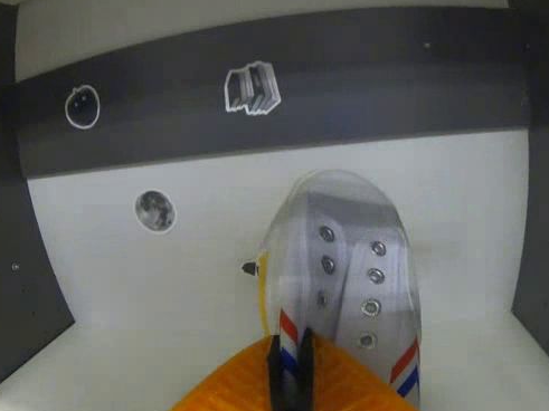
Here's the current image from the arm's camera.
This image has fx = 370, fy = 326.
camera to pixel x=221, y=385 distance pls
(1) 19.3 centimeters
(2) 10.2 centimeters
2
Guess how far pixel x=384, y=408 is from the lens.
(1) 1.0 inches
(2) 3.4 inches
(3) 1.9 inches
2
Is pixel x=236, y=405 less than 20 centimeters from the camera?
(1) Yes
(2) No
1
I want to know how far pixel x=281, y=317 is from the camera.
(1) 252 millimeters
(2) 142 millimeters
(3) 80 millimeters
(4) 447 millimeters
2
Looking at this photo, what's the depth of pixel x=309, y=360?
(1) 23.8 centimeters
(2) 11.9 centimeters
2
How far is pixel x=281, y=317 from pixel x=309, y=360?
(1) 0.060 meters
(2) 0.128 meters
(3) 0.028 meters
3
